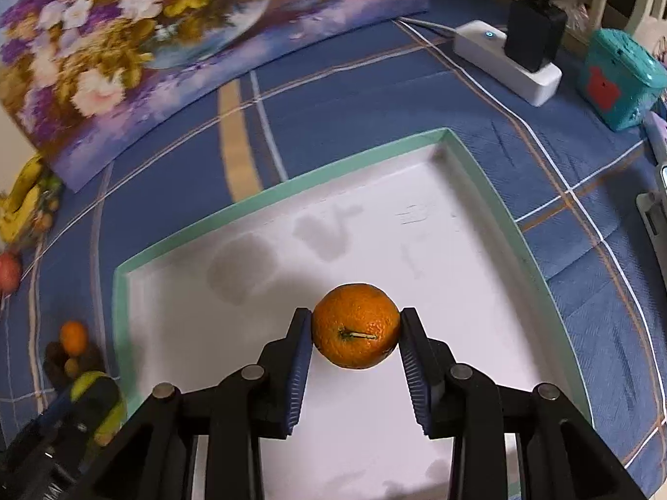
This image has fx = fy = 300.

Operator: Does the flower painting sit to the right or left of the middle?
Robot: left
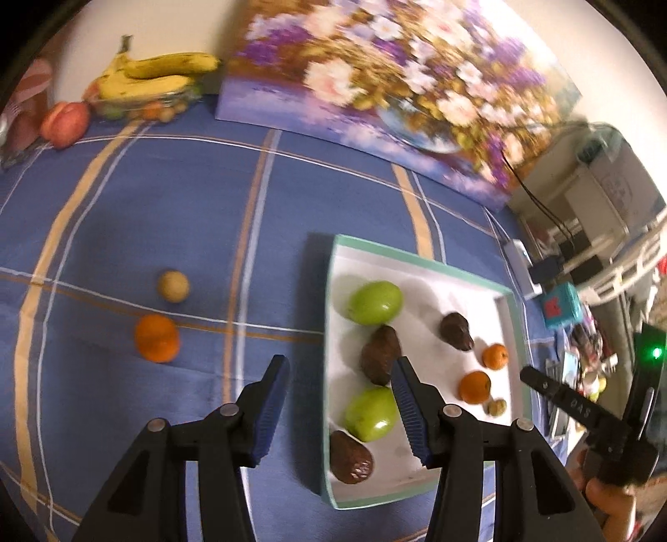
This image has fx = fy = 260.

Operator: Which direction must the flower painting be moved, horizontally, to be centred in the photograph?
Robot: left
